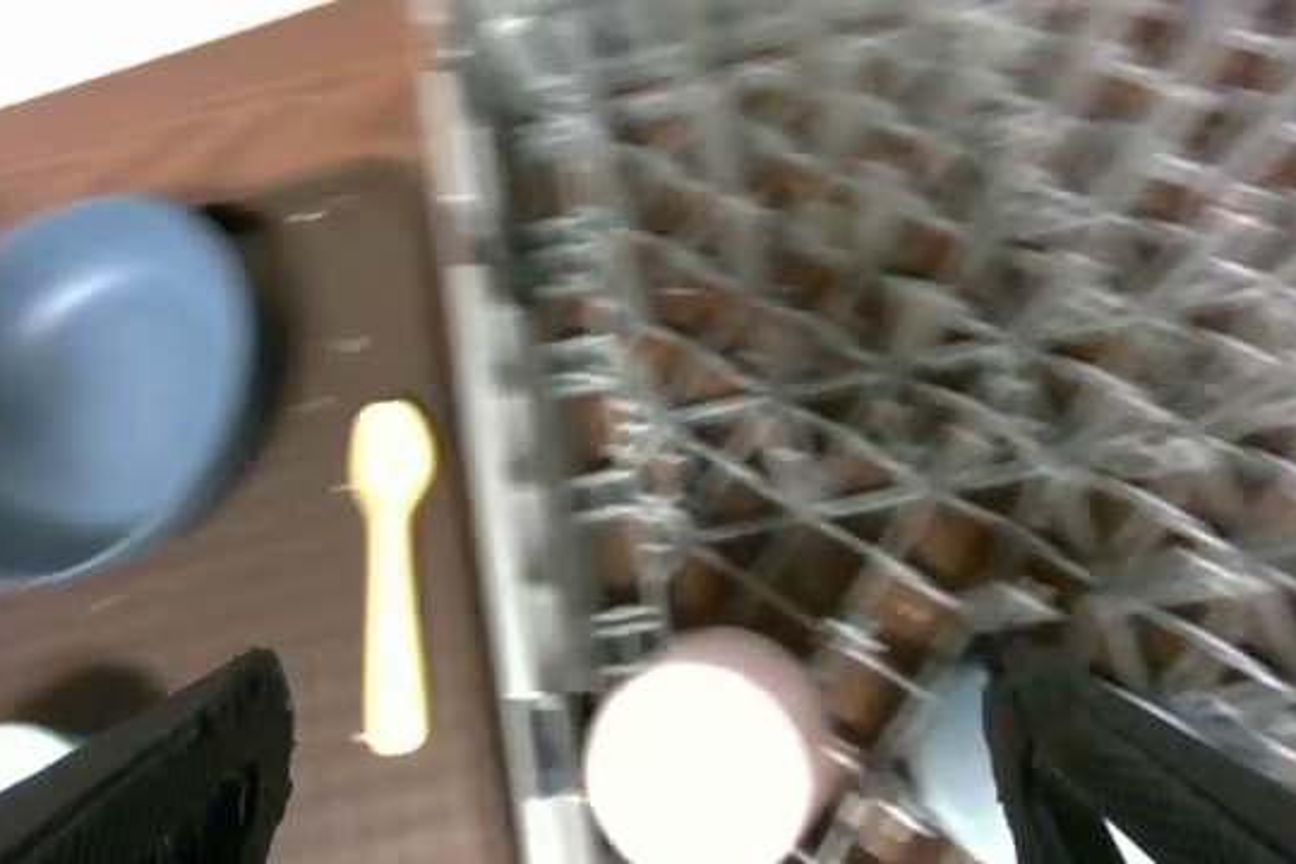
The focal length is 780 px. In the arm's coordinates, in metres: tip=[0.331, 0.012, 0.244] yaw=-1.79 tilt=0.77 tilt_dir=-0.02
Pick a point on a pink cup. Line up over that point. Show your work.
Pink cup: at (699, 745)
Going straight down, the gripper lands at: (707, 699)
Gap right in the image ≈ -0.002 m
Gap up in the image ≈ -0.012 m
Image right, in the arm's axes = (cos(yaw), sin(yaw)) = (cos(-1.79), sin(-1.79)) = (-0.217, -0.976)
Image up, in the arm's axes = (-sin(yaw), cos(yaw)) = (0.976, -0.217)
Move = gap right * image right + gap up * image up = -0.002 * (-0.217, -0.976) + (-0.012) * (0.976, -0.217) = (-0.011, 0.005) m
Goal = tip + move = (0.331, 0.012) + (-0.011, 0.005) = (0.320, 0.017) m
Length of the move = sqrt((-0.011)^2 + 0.005^2) = 0.012 m
Lined up already (within 0.02 m)? 0.012 < 0.02, so yes
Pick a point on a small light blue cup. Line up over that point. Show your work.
Small light blue cup: at (954, 757)
Going straight down, the gripper lands at: (707, 699)
Gap right in the image ≈ 0.083 m
Gap up in the image ≈ -0.022 m
Image right, in the arm's axes = (cos(yaw), sin(yaw)) = (cos(-1.79), sin(-1.79)) = (-0.217, -0.976)
Image up, in the arm's axes = (-sin(yaw), cos(yaw)) = (0.976, -0.217)
Move = gap right * image right + gap up * image up = 0.083 * (-0.217, -0.976) + (-0.022) * (0.976, -0.217) = (-0.039, -0.076) m
Goal = tip + move = (0.331, 0.012) + (-0.039, -0.076) = (0.292, -0.064) m
Length of the move = sqrt((-0.039)^2 + (-0.076)^2) = 0.085 m
Lined up already (within 0.02 m)? 0.085 >= 0.02, so no
